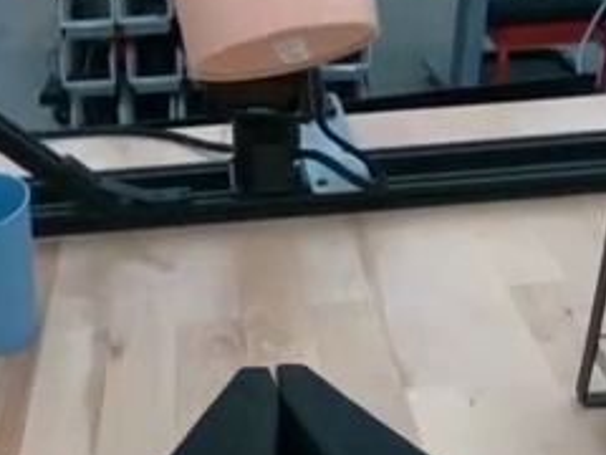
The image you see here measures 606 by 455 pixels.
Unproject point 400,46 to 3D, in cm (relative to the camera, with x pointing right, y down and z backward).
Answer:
(35.7, -68.7, -322.6)

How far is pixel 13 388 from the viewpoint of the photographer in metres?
0.505

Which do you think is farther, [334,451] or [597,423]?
[597,423]

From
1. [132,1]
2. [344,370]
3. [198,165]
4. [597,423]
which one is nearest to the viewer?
[597,423]

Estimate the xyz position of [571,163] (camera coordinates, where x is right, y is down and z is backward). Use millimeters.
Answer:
(223, -53, -726)

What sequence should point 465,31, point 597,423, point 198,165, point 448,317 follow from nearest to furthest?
point 597,423 → point 448,317 → point 198,165 → point 465,31

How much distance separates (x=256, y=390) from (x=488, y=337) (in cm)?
47.5

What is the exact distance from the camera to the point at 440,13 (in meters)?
3.518

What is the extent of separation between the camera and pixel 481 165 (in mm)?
724

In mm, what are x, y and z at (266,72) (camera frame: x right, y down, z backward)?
(-12, -47, -252)

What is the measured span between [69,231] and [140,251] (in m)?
0.070

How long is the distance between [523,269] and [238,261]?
208mm

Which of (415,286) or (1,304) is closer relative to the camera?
(1,304)

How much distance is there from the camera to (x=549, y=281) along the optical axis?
60.4 centimetres

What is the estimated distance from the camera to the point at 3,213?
529 mm

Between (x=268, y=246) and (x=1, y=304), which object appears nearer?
(x=1, y=304)

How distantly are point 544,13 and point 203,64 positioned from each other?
263.9 cm

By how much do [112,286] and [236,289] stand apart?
93 mm

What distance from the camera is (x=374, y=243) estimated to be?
2.121 feet

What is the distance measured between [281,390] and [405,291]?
0.504m

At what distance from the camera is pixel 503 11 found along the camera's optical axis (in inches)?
106.52

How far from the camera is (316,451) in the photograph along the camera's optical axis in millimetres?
80

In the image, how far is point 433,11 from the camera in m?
3.554
